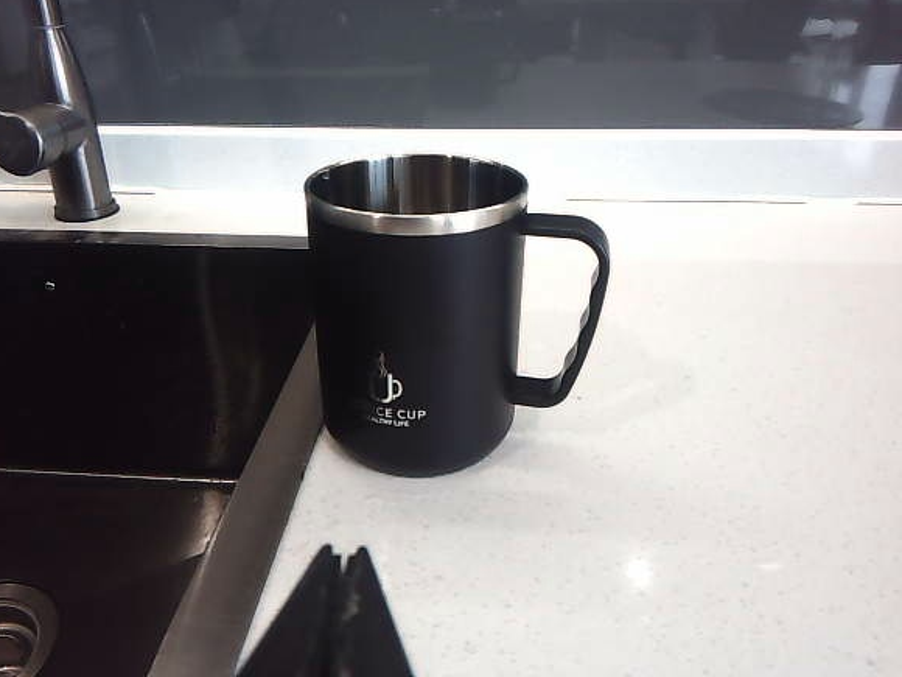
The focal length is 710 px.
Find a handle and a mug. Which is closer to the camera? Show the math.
Handle: pixel (537, 392), depth ~ 28.6 cm
Mug: pixel (416, 237), depth ~ 22.2 cm
Compare the depths: 22.2 < 28.6
Answer: mug
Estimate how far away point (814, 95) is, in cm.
57.0
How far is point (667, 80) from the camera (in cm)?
57.2
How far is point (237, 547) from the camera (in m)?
0.242
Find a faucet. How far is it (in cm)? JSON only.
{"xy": [50, 136], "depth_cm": 48.7}
